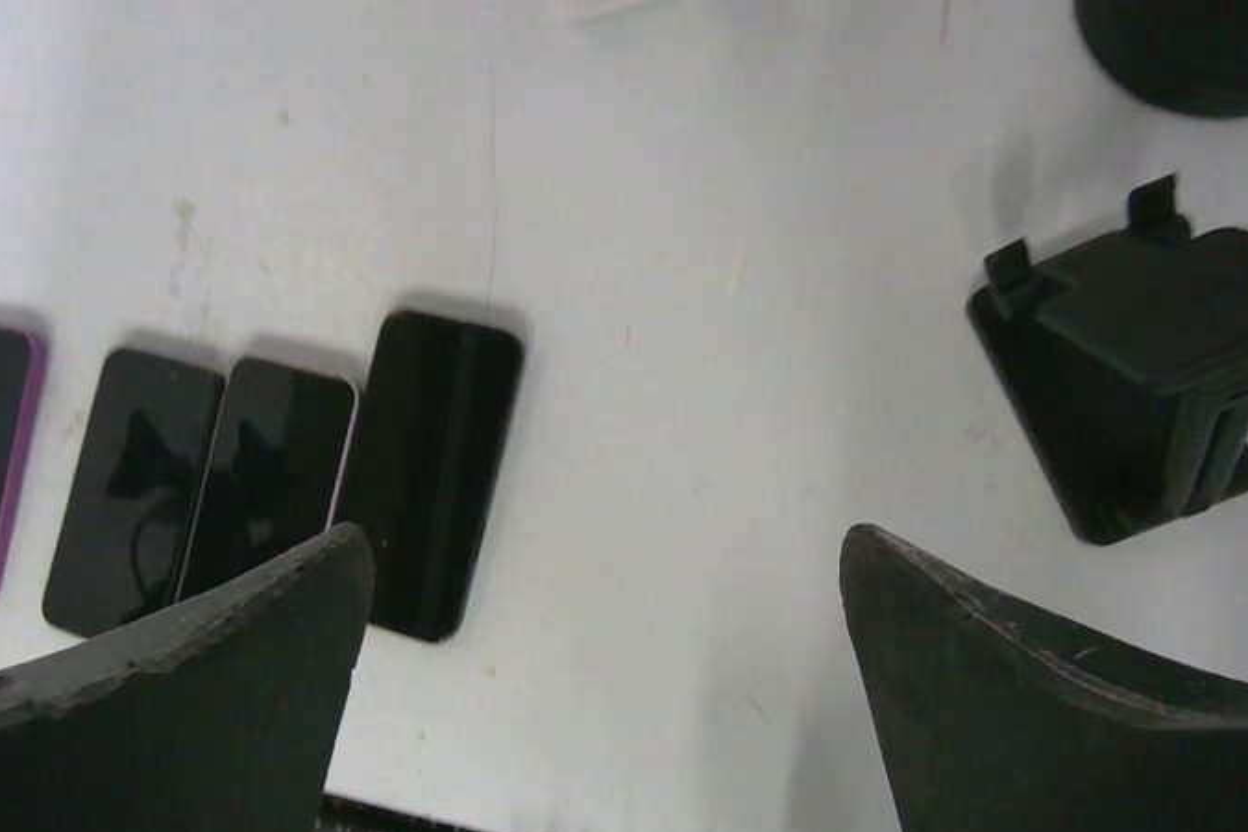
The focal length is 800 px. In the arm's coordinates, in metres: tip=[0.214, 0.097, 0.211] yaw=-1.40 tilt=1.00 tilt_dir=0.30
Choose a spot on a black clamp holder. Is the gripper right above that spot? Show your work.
Black clamp holder: at (1139, 328)
Where the gripper would land: (702, 531)
Offset right in the picture ≈ 0.143 m
Offset up in the picture ≈ 0.061 m
Picture right, in the arm's axes = (cos(yaw), sin(yaw)) = (cos(-1.40), sin(-1.40)) = (0.170, -0.985)
Picture up, in the arm's axes = (-sin(yaw), cos(yaw)) = (0.985, 0.170)
Move = offset right * picture right + offset up * picture up = 0.143 * (0.170, -0.985) + 0.061 * (0.985, 0.170) = (0.084, -0.130) m
New position = tip + move = (0.214, 0.097) + (0.084, -0.130) = (0.298, -0.033) m
Length of the move = sqrt(0.084^2 + (-0.130)^2) = 0.155 m
Lined up (within 0.02 m)? 0.155 >= 0.02, so no
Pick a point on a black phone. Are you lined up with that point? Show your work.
Black phone: at (156, 398)
Where the gripper would land: (702, 531)
Offset right in the picture ≈ -0.267 m
Offset up in the picture ≈ 0.069 m
Picture right, in the arm's axes = (cos(yaw), sin(yaw)) = (cos(-1.40), sin(-1.40)) = (0.170, -0.985)
Picture up, in the arm's axes = (-sin(yaw), cos(yaw)) = (0.985, 0.170)
Move = offset right * picture right + offset up * picture up = -0.267 * (0.170, -0.985) + 0.069 * (0.985, 0.170) = (0.023, 0.275) m
New position = tip + move = (0.214, 0.097) + (0.023, 0.275) = (0.237, 0.372) m
Length of the move = sqrt(0.023^2 + 0.275^2) = 0.276 m
Lined up (within 0.02 m)? 0.276 >= 0.02, so no
